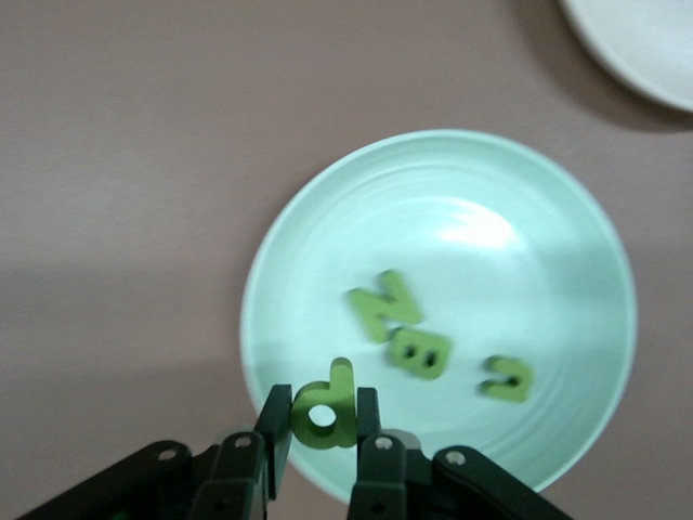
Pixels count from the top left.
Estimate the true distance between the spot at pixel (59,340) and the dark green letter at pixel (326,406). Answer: About 6.7 inches.
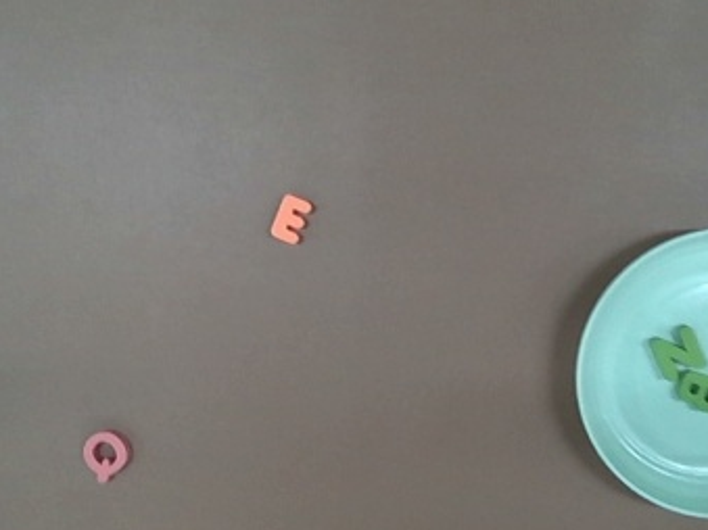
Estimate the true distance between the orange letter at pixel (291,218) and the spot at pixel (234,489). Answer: About 8.1 inches.
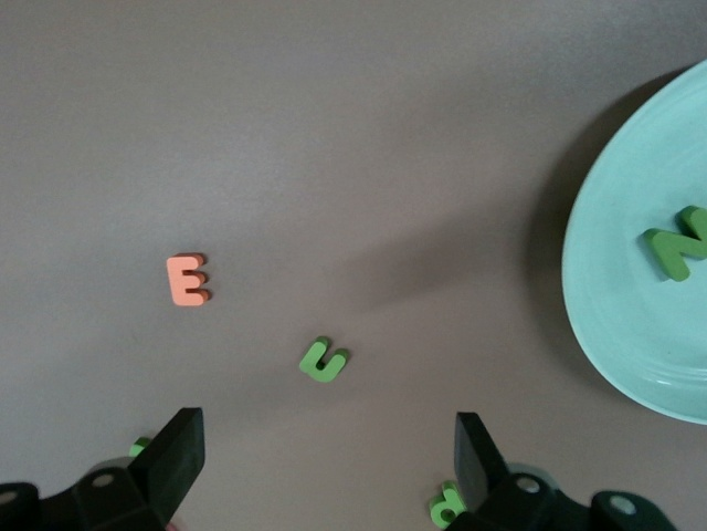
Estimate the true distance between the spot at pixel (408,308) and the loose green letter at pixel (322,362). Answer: About 2.6 inches.
